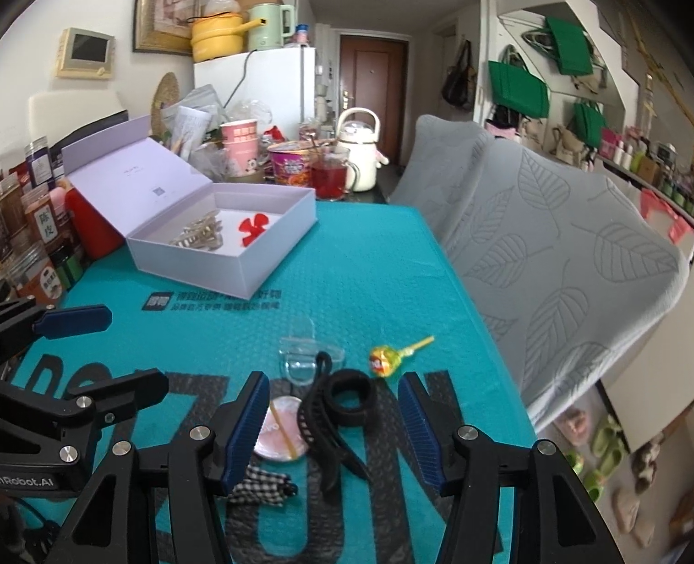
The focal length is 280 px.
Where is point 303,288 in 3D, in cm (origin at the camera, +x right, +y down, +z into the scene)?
(-5.0, 0.7, 32.9)

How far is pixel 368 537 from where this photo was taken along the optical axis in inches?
4.94

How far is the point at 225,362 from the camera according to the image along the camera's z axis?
0.778 ft

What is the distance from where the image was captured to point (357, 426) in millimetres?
194

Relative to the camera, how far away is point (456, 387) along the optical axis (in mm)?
224

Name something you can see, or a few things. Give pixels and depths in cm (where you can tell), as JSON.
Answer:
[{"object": "lollipop", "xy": [385, 361], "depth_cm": 22.4}, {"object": "black hair clip", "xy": [340, 411], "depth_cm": 18.3}, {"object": "red propeller", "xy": [253, 228], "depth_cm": 38.8}, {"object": "pink compact", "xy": [277, 432], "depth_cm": 17.9}, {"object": "clear plastic clip", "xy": [305, 356]}, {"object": "open white box", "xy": [230, 264], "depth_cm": 28.6}]

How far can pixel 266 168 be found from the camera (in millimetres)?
679

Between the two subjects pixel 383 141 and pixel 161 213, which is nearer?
pixel 161 213

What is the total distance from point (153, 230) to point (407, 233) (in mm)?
406

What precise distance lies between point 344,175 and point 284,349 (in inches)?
16.85

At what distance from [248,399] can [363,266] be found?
29.1 centimetres

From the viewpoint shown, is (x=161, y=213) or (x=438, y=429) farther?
(x=161, y=213)

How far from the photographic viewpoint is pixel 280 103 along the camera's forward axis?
950 mm

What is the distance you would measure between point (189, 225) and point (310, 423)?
1.170 ft

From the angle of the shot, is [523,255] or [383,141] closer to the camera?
[523,255]

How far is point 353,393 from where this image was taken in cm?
22.1

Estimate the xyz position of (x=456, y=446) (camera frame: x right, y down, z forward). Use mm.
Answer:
(34, 49, 70)

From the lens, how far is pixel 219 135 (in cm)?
64.9
